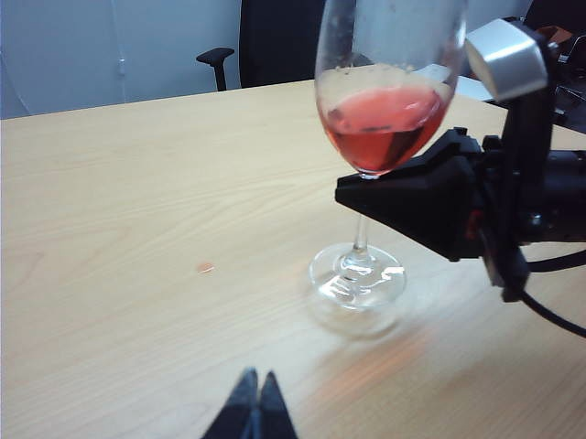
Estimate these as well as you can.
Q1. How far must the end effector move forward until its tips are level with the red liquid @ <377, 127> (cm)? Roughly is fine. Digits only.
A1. 15

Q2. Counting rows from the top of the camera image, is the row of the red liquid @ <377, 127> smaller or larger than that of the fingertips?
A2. smaller

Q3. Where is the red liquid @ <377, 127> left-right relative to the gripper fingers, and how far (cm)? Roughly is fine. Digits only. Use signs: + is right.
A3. +5

